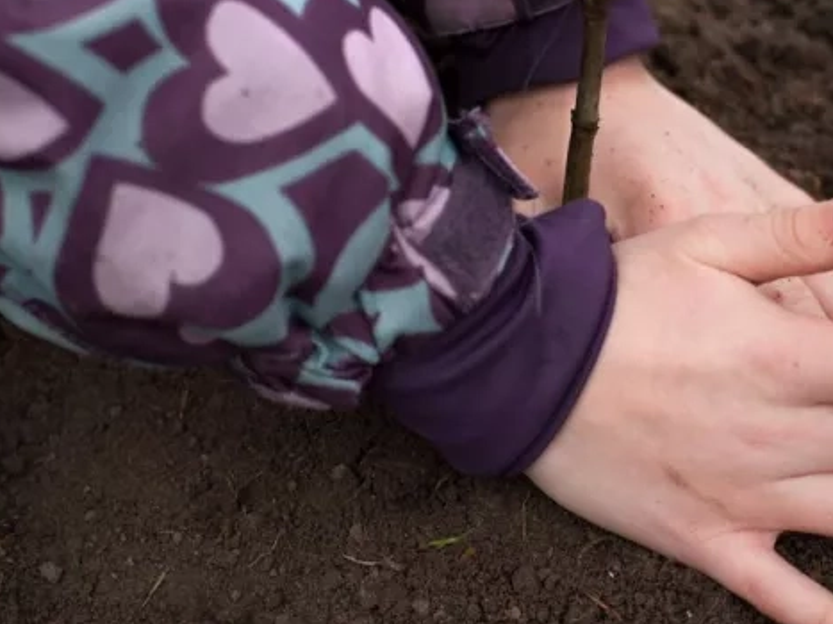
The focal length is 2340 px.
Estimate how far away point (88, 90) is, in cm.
53.1
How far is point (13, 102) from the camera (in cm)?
52.9
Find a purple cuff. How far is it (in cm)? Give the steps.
Location: (514, 350)
Opposite edges: (439, 450), (603, 218)
Span in the image = sqrt((603 - 439)^2 + (450 - 218)^2) = 284 px
Real span ≈ 7.5 cm
Depth = focal length * real span / span in the image = 2340 * 7.5 / 284 = 61.8 cm
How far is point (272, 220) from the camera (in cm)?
54.5
